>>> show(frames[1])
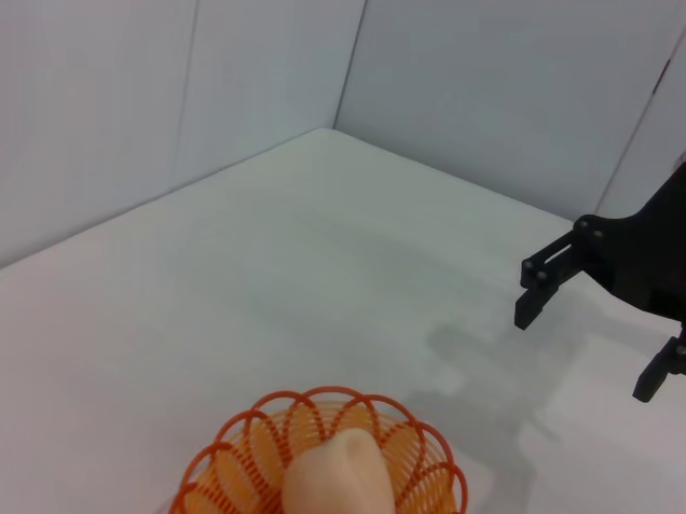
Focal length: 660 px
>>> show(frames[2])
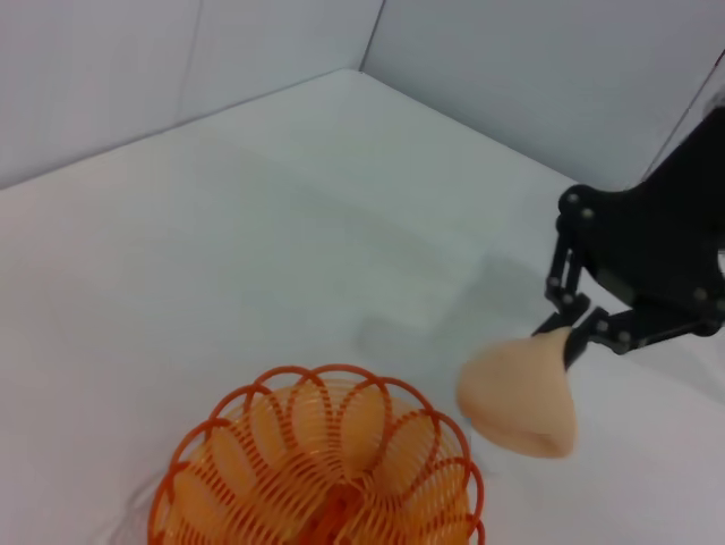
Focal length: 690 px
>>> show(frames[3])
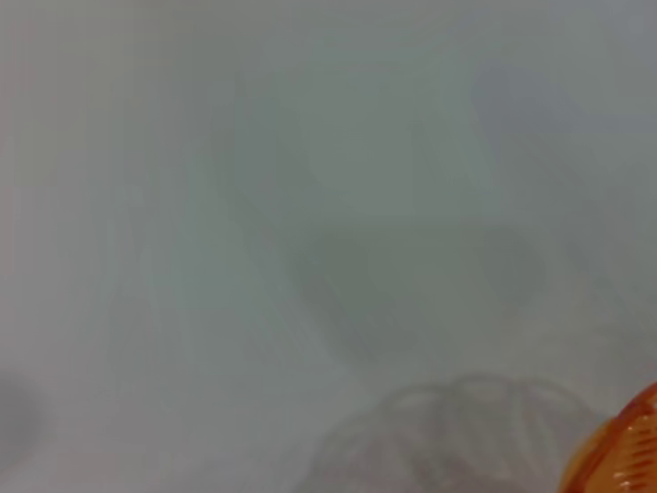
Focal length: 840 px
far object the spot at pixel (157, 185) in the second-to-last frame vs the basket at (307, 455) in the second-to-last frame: spot at pixel (157, 185) in the second-to-last frame
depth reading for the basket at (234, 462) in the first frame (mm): 331
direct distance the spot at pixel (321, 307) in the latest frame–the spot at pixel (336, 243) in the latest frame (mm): 28
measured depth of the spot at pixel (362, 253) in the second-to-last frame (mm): 554
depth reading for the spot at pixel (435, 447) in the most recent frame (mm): 298
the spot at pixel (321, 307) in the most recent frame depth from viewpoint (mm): 303
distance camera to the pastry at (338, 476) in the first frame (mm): 302
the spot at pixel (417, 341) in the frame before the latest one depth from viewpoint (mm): 488
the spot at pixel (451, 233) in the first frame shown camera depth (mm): 743
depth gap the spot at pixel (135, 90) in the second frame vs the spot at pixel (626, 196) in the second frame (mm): 206
